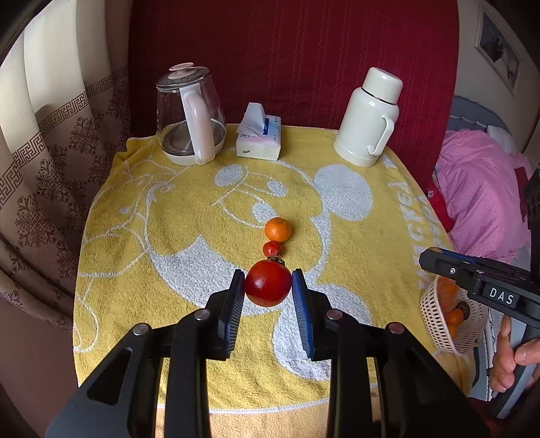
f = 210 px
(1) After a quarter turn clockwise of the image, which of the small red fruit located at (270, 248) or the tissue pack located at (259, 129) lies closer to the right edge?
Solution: The tissue pack
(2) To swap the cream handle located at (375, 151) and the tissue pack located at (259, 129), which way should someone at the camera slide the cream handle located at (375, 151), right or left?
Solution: Left
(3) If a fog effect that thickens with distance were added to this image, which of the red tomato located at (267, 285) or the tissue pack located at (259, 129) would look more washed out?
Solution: The tissue pack
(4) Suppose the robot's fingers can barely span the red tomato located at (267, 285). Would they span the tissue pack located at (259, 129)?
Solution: No
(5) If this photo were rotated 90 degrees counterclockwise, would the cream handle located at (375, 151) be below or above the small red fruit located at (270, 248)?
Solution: Above
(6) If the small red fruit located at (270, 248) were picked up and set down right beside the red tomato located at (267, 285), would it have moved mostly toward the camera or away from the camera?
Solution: Toward the camera
